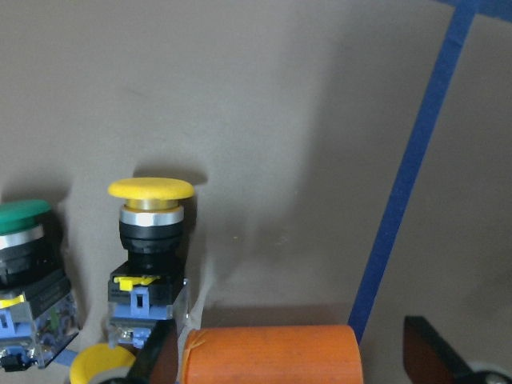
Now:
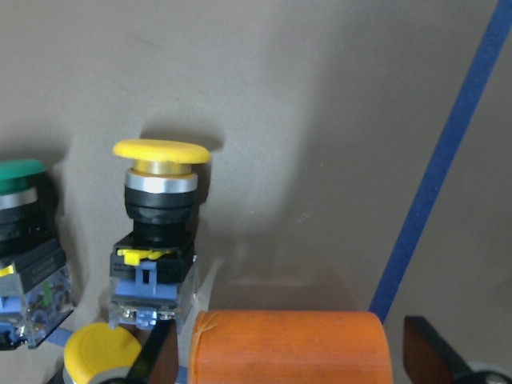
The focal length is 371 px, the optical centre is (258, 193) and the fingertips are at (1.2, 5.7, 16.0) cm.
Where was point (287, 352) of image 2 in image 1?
[268, 364]
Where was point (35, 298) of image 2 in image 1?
[43, 323]
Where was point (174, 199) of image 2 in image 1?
[162, 231]
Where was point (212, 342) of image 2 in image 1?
[201, 357]
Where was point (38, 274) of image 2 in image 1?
[45, 301]
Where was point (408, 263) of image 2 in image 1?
[381, 278]
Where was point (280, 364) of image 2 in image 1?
[261, 375]
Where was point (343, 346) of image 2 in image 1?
[319, 356]
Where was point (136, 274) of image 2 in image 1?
[131, 299]
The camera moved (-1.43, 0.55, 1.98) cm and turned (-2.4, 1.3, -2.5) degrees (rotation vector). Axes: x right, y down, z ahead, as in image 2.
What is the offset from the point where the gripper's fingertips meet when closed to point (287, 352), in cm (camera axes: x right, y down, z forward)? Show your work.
Same point in image 1: (268, 364)
Lens distortion: small
Without the rotation = (268, 364) rotated by (2.4, -1.3, 2.5) degrees = (252, 346)
Parallax in x = 252 - 287 = -35 px
Pixels from centre = 252 - 258 = -6 px
Depth = (focal length · move right - pixels from centre · move ahead) / parallax = (371 · (-1.43) - (-6) · 1.98) / (-35) = (-530.53 - (-11.88)) / (-35) = -518.65 / (-35) = 14.8 cm
Right of the camera = (x - centre x) · depth / focal length = (287 - 258) · 14.8 / 371 = 1.2 cm
Down from the camera = (y - centre y) · depth / focal length = (352 - 193) · 14.8 / 371 = 6.3 cm
From the fingertips = (right, down, depth) - fingertips = (1.2, 6.3, 14.8) - (1.2, 5.7, 16.0) = (0.0, 0.6, -1.2) cm
If I closed now, would that point be between the fingertips? yes
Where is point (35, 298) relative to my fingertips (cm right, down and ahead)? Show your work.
Same point in image 1: (43, 323)
Lens distortion: small
Without the rotation = (43, 323) rotated by (2.4, -1.3, 2.5) degrees = (29, 298)
Parallax in x = 29 - 35 = -6 px, too small to triangulate
Depth by eye ≈ 15.9 cm
Right of the camera = (x - centre x) · depth / focal length = (35 - 258) · 15.9 / 371 = -9.6 cm
Down from the camera = (y - centre y) · depth / focal length = (298 - 193) · 15.9 / 371 = 4.5 cm
From the fingertips = (right, down, depth) - fingertips = (-9.6, 4.5, 15.9) - (1.2, 5.7, 16.0) = (-10.8, -1.2, -0.1) cm
If I closed now, would that point be between the fingertips? no
